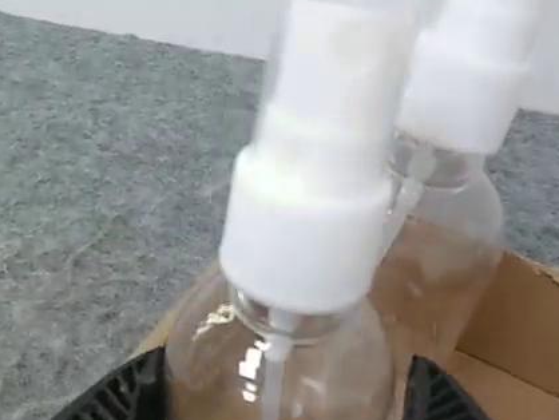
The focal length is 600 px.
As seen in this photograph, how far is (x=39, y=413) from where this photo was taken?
211 mm

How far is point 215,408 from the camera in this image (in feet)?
0.36

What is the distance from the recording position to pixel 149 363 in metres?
0.12

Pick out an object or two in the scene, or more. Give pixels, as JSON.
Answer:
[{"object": "capped bottle", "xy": [273, 327]}]

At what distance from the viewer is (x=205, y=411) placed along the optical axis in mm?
111

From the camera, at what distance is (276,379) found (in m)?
0.10

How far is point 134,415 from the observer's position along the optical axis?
0.341ft

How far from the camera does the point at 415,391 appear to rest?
0.11 meters
